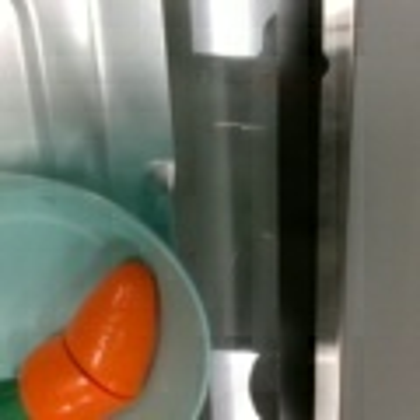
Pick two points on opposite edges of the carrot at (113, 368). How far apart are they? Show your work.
Physical size ≈ 3.5 cm
Opposite edges: (69, 326), (138, 391)
Size in pixels = sqrt((138 - 69)^2 + (391 - 326)^2) = 95 px
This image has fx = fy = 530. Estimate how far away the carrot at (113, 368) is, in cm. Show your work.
Depth = focal length * physical size / size in pixels = 530 * 3.5 / 95 = 19.5 cm
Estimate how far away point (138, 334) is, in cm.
19.7
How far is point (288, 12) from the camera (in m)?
0.207
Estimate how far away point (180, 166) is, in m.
0.217
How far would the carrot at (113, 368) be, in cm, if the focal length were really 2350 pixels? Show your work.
Depth = focal length * physical size / size in pixels = 2350 * 3.5 / 95 = 86.6 cm
